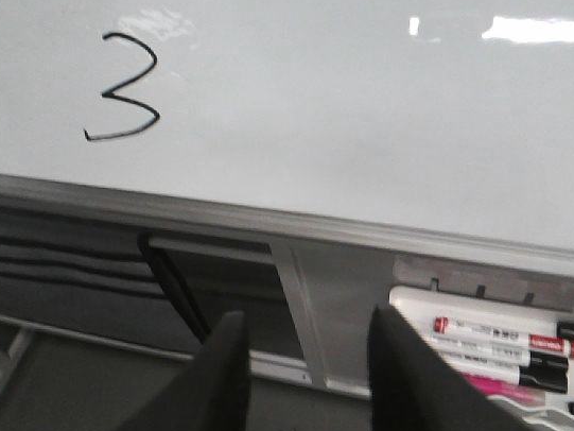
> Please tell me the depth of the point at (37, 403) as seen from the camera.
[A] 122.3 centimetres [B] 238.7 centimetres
A
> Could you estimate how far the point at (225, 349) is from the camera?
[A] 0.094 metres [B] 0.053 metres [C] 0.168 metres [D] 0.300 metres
A
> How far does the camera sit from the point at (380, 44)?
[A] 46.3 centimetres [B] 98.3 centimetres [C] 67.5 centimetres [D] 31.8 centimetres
D
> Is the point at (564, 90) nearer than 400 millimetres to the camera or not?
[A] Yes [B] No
A
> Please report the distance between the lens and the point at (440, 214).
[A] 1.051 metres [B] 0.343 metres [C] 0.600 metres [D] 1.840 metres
B
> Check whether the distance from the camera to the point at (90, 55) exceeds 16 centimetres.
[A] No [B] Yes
B
